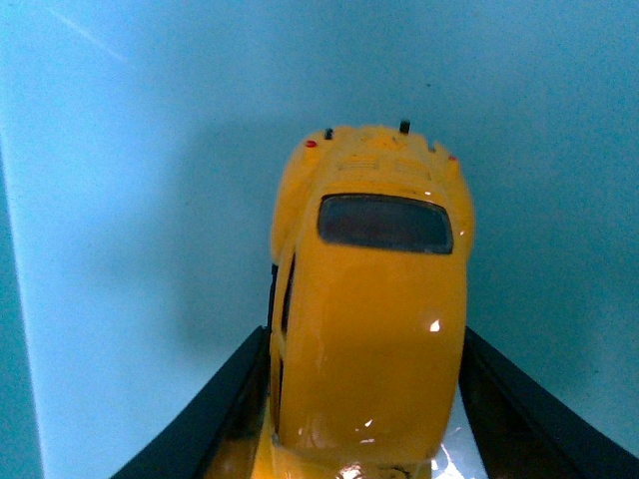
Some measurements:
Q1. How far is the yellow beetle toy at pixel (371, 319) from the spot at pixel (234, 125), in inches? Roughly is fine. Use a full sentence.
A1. The Euclidean distance from the yellow beetle toy at pixel (371, 319) to the spot at pixel (234, 125) measures 3 in.

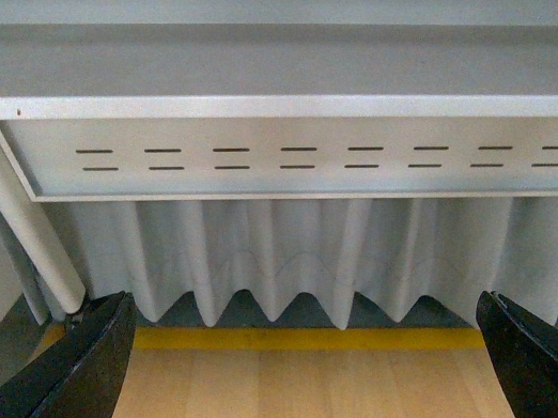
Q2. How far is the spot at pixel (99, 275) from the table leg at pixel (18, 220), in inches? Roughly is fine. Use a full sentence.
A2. The Euclidean distance from the spot at pixel (99, 275) to the table leg at pixel (18, 220) measures 9 in.

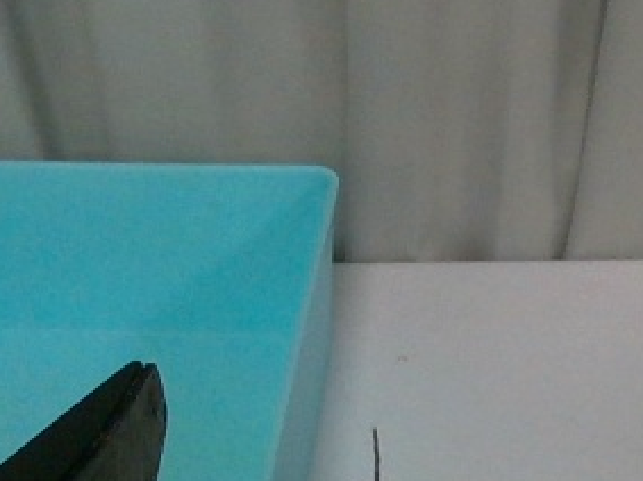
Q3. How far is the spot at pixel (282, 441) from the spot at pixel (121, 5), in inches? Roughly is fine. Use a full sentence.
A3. The Euclidean distance from the spot at pixel (282, 441) to the spot at pixel (121, 5) measures 9 in.

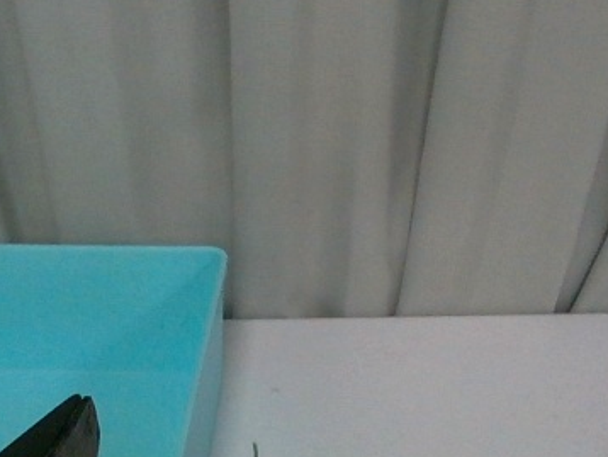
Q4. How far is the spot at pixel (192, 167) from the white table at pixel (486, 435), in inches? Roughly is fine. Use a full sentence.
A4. The Euclidean distance from the spot at pixel (192, 167) to the white table at pixel (486, 435) measures 10 in.

